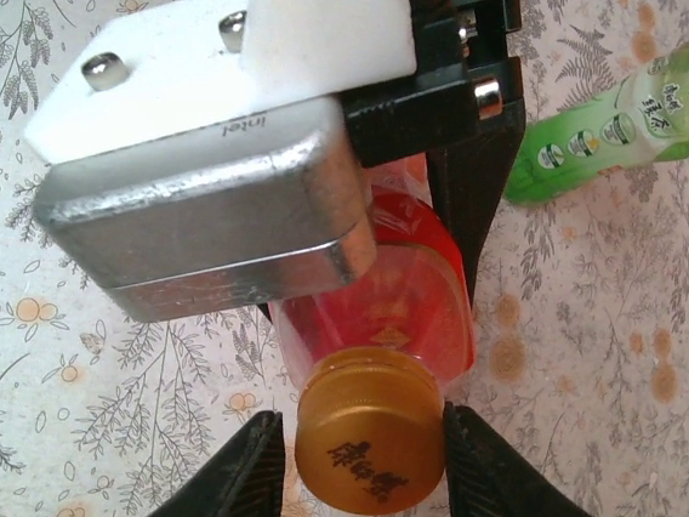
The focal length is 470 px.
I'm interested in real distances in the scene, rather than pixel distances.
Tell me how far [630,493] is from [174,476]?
40.7cm

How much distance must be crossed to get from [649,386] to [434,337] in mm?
447

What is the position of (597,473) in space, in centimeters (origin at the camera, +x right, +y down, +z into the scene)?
(22.8, 19.4, 41.4)

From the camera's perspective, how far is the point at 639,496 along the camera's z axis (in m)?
0.43

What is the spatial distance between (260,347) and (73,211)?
25.7cm

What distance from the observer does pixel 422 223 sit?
0.13 m

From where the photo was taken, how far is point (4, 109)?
27.2cm

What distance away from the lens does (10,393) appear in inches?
10.06

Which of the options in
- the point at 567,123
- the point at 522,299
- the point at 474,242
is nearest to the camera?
the point at 474,242

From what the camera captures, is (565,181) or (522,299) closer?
(565,181)

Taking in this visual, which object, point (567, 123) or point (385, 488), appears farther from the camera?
point (567, 123)

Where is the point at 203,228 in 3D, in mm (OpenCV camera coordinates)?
(-19, -4, 63)

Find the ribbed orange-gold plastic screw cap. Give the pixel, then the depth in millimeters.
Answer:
[370, 444], 88 millimeters

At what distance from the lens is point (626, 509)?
0.42 metres

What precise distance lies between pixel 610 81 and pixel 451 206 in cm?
45.9

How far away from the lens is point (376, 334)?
113 mm

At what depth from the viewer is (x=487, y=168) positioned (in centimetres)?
12.3

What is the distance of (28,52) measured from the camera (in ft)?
0.92
